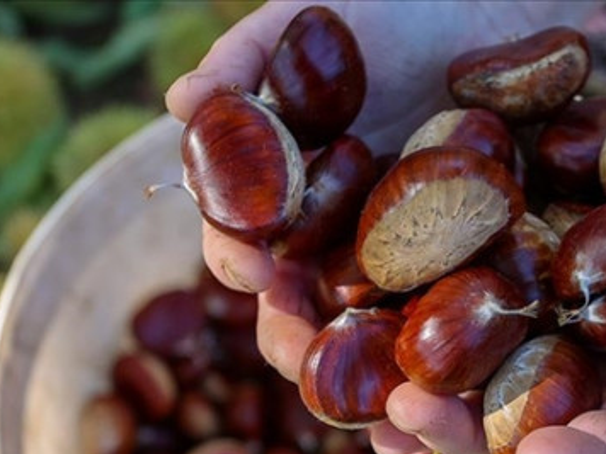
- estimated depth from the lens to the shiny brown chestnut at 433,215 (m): 0.36
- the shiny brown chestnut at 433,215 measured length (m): 0.03
